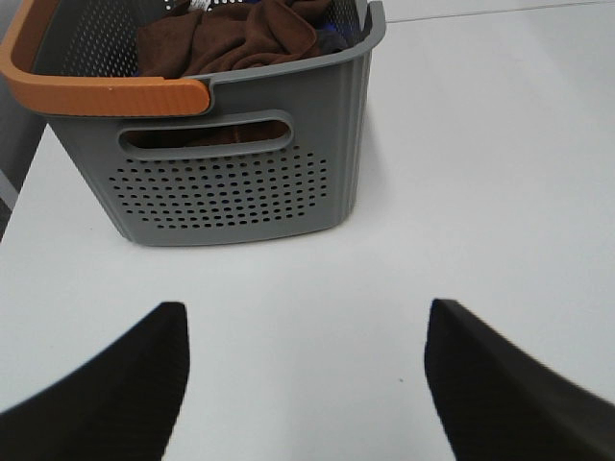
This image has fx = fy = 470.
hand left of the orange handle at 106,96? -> no
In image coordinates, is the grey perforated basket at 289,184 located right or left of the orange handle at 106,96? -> right
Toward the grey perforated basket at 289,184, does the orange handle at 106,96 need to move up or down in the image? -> down
